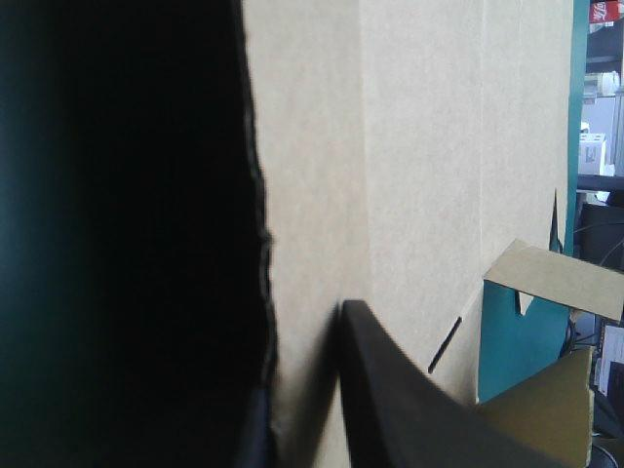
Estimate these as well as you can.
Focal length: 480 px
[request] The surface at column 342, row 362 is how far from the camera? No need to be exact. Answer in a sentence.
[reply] The distance from the camera to the surface at column 342, row 362 is 103 mm.
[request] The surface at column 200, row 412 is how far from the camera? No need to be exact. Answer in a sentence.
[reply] The distance from the camera to the surface at column 200, row 412 is 72 mm.
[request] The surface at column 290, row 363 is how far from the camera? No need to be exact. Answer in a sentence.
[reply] The distance from the camera to the surface at column 290, row 363 is 96 mm.
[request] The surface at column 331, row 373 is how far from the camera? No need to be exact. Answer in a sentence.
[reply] The distance from the camera to the surface at column 331, row 373 is 112 mm.
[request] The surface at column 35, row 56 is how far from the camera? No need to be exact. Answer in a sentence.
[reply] The distance from the camera to the surface at column 35, row 56 is 82 mm.
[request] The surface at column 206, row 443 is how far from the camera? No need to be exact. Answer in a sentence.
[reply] The distance from the camera to the surface at column 206, row 443 is 63 mm.
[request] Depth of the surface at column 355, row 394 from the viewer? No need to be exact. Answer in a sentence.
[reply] The surface at column 355, row 394 sits 89 mm from the camera.
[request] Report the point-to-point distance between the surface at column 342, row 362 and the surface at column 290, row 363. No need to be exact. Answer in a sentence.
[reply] The vector from the surface at column 342, row 362 to the surface at column 290, row 363 has a length of 13 mm.
